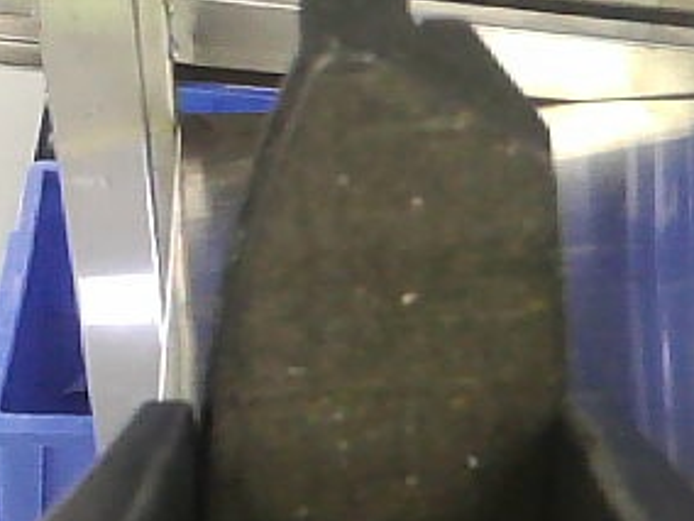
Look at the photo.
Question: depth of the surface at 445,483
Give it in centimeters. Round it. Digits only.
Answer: 11

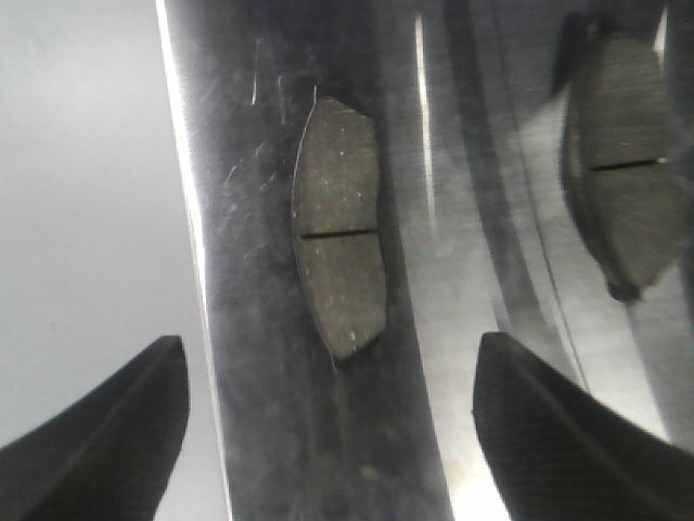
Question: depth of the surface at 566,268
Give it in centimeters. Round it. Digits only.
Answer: 22

